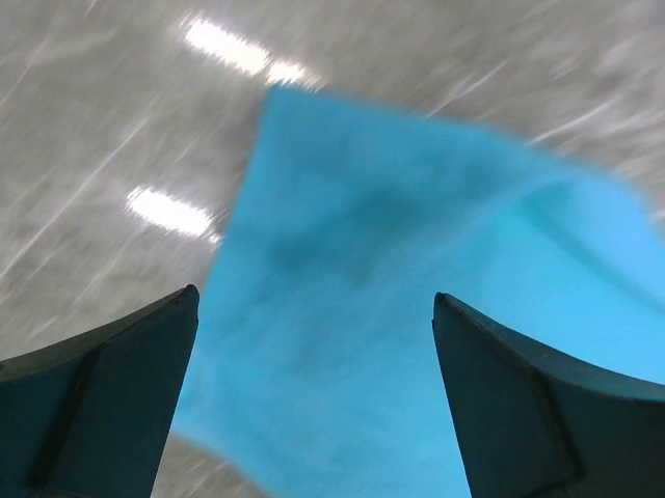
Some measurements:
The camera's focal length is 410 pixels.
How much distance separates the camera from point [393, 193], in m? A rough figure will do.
0.23 m.
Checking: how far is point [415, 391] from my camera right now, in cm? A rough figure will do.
28 cm.
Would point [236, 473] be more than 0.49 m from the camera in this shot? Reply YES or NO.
NO.
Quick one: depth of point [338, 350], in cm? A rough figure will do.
26 cm.
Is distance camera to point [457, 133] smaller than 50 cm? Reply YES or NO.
YES.
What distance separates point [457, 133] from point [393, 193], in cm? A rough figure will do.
5 cm.
